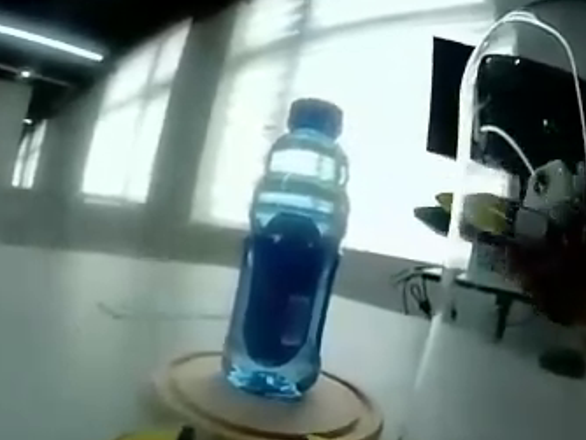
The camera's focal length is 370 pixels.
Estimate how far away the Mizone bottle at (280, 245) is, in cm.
24.3
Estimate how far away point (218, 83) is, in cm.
240.1
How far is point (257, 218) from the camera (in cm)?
23.9
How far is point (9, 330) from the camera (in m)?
0.296
